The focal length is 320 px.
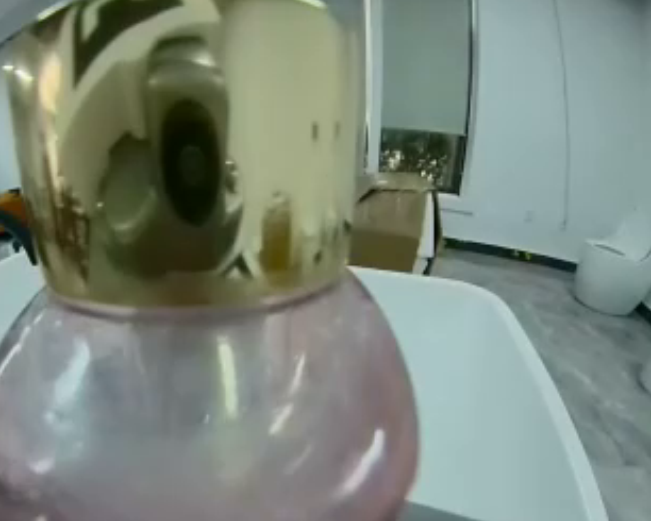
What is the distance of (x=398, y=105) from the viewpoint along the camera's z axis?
276.4 centimetres

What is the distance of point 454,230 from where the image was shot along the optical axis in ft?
9.649

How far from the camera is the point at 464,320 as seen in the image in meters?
0.672

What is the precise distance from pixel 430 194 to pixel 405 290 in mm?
965

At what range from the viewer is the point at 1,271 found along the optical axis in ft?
2.287

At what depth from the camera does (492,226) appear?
286.6cm

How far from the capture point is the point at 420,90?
270.2 centimetres

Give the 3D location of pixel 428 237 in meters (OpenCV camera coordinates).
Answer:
(0.487, -0.116, 1.586)

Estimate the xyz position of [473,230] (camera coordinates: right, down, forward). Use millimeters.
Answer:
(1295, -283, 2907)

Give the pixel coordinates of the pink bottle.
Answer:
[184,432]

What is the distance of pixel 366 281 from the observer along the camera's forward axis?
745mm

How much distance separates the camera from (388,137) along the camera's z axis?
9.427ft
